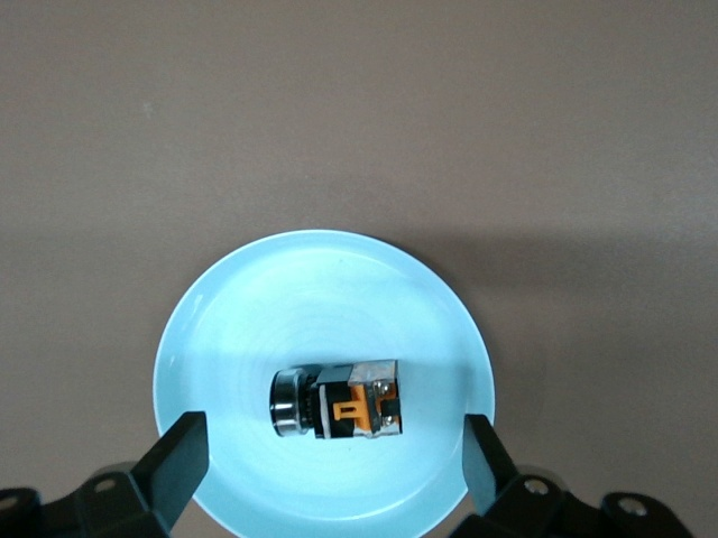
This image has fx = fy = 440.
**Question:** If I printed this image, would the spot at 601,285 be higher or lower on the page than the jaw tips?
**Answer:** Higher.

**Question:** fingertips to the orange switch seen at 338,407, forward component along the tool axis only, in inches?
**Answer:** 2.1

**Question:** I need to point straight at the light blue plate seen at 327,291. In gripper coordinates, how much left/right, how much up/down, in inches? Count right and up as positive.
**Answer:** -0.4, 1.8

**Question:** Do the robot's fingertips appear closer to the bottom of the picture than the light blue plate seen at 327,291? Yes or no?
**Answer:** Yes.

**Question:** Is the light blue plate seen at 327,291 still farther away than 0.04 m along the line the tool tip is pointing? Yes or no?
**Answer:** Yes.

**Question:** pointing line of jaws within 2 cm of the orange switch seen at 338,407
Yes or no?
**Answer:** Yes.

